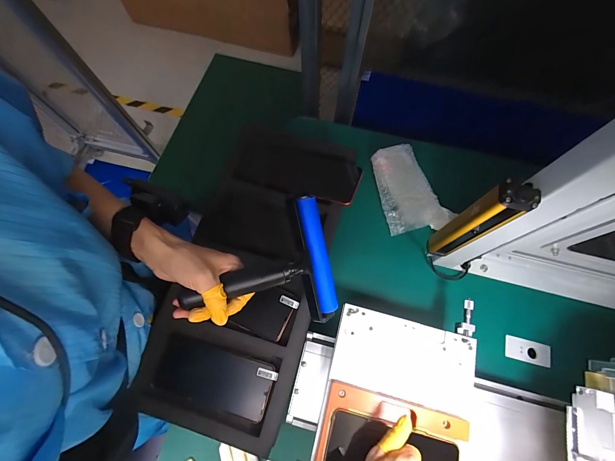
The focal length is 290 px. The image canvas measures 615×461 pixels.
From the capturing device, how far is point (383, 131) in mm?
673

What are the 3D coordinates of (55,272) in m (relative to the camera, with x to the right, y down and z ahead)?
(-0.186, 0.031, 0.217)

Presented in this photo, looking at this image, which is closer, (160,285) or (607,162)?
(607,162)

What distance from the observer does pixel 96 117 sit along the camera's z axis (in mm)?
1181

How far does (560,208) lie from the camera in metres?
0.313

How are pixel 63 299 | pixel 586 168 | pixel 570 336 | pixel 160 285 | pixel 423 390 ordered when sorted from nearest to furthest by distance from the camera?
1. pixel 63 299
2. pixel 586 168
3. pixel 423 390
4. pixel 160 285
5. pixel 570 336

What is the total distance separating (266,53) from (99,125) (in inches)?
33.11

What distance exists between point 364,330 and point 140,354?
12.41 inches

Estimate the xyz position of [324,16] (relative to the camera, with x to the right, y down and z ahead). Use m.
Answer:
(0.036, -0.446, 0.613)

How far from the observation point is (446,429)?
1.235ft

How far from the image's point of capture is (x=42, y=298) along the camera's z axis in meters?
0.212

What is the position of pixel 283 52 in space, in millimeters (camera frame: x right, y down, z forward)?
(-122, -896, 1481)

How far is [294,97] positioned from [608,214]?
2.989 feet

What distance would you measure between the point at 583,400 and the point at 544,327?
0.222 meters

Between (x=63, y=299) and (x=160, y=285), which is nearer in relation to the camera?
(x=63, y=299)

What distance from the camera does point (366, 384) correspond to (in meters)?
0.408

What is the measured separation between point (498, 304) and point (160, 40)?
1782 mm

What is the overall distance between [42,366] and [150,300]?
0.830 feet

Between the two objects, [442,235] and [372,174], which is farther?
[372,174]

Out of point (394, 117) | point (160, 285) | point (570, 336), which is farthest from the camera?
point (394, 117)

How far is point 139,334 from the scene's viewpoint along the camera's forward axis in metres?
0.398

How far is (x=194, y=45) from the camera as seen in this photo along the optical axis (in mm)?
1437

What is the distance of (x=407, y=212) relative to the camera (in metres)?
0.587
